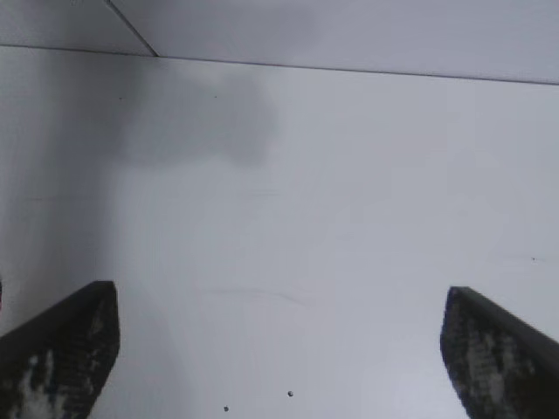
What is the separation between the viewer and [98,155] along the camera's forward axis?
1.125 feet

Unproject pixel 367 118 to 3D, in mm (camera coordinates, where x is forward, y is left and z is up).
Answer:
(337, -64, 61)

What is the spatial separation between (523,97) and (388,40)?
4.76 inches

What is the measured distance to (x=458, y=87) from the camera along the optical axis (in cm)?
33.6

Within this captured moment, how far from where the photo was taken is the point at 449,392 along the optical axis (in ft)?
1.051

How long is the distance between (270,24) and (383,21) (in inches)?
2.72

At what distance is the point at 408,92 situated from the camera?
337mm

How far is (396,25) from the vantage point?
0.272 meters

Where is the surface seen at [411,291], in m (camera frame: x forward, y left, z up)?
(0.326, -0.094, -0.066)

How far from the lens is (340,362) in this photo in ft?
1.063

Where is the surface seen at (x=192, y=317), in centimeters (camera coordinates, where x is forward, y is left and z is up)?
(33.1, 6.6, -8.7)

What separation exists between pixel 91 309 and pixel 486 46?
284mm

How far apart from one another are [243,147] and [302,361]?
0.538ft

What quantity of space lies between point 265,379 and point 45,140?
0.244m

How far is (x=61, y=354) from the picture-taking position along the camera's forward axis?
0.092 meters

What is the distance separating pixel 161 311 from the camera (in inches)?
13.07

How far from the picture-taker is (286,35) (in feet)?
0.967
